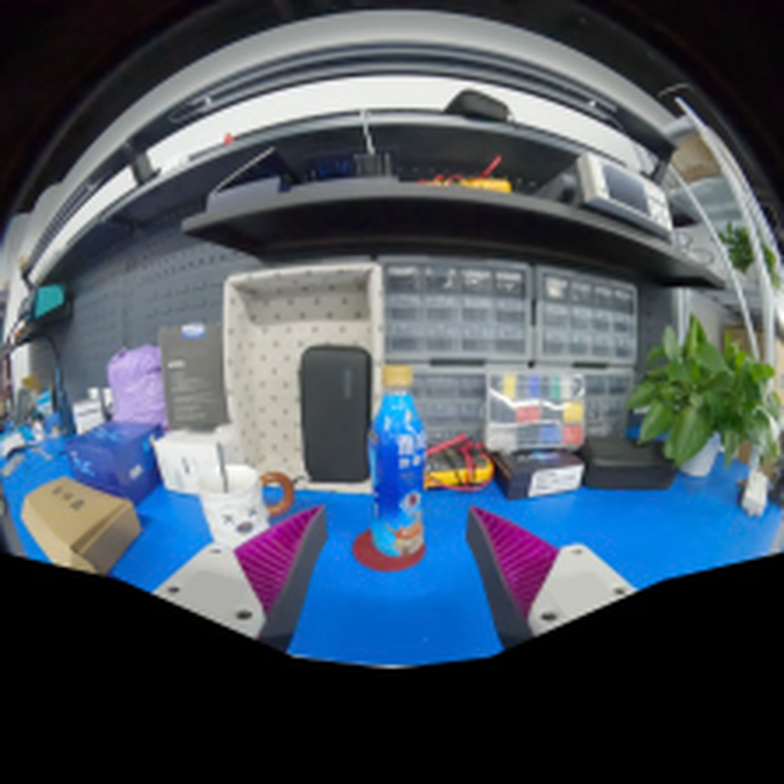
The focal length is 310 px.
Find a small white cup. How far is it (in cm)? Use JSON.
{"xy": [236, 516], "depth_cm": 28.5}
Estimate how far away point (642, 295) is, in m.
0.623
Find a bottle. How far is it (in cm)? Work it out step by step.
Location: (397, 442)
Opposite edges: (372, 460), (425, 460)
Apparent span = 425 - 372 = 53 px
Actual span ≈ 5.3 cm
Depth = focal length · actual span / apparent span = 310 · 5.3 / 53 = 31.0 cm
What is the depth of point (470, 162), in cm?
54.3
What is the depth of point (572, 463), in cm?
43.6
